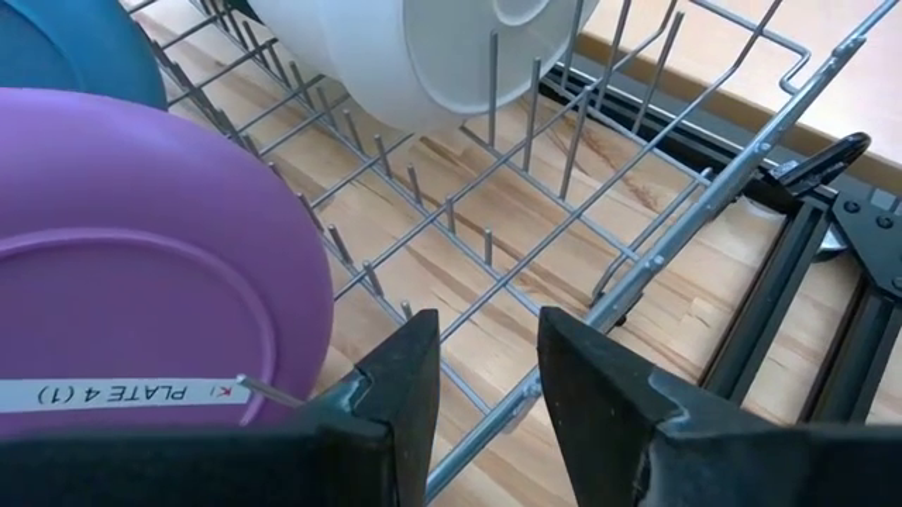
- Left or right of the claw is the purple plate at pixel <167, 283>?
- From what I can see, left.
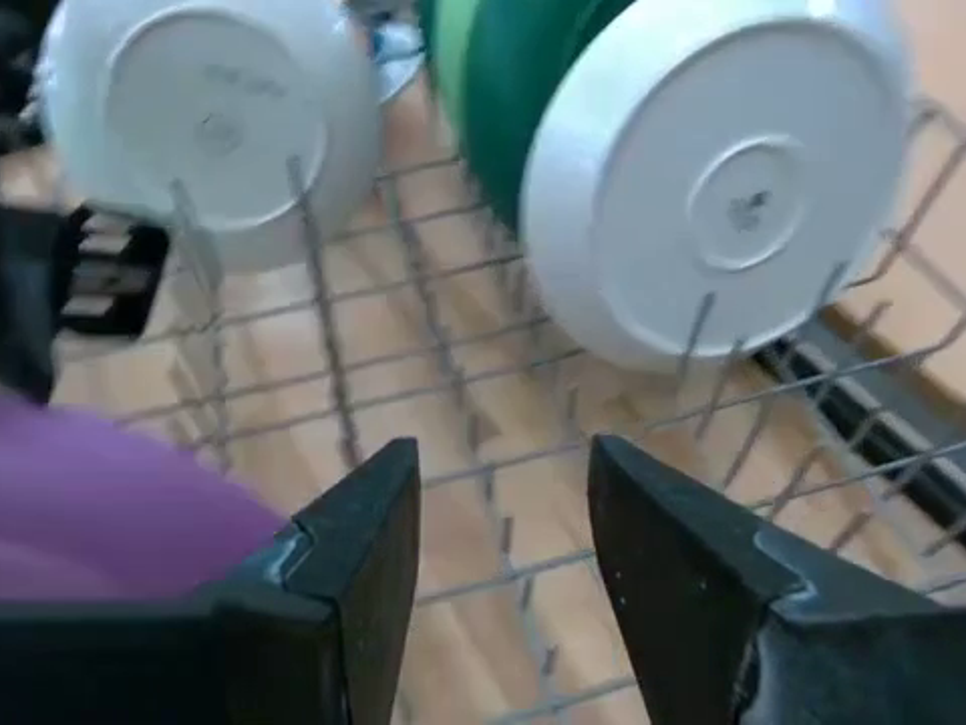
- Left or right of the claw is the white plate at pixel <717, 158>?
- From what I can see, right.
